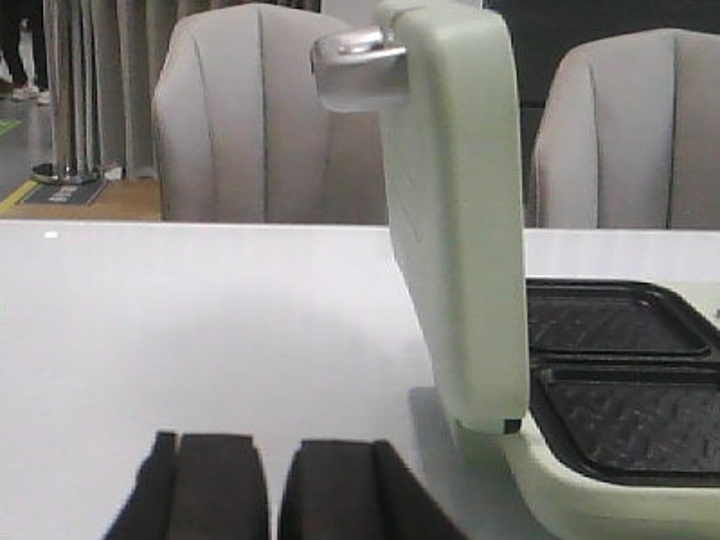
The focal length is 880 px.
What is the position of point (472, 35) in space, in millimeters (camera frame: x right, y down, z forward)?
(41, -85, 330)

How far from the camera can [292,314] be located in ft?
2.27

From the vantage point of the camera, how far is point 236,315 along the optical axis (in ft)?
2.25

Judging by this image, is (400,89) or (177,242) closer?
(400,89)

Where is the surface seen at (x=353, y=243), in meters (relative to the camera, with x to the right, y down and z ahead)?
(-0.006, -0.026, 0.870)

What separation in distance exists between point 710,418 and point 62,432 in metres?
0.35

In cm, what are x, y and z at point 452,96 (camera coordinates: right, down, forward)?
(3.3, -6.2, 32.3)

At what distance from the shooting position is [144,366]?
593 millimetres

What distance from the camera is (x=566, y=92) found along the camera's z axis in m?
1.36

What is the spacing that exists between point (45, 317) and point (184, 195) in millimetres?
983

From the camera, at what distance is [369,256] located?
2.746 feet

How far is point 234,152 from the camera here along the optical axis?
1.71 meters

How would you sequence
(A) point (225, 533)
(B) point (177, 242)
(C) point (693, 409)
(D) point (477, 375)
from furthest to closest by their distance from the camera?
(B) point (177, 242), (C) point (693, 409), (D) point (477, 375), (A) point (225, 533)

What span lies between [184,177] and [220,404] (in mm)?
1125

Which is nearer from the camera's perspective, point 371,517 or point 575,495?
point 371,517

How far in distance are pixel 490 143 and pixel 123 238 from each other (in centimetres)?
59.0

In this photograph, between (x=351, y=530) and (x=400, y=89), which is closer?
(x=351, y=530)

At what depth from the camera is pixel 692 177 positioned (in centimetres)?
141.3

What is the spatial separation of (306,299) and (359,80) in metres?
0.37

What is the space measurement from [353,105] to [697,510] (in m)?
0.22

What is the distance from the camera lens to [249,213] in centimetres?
175.7

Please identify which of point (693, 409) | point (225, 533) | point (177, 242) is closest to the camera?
point (225, 533)

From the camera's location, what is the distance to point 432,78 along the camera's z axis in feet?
1.08
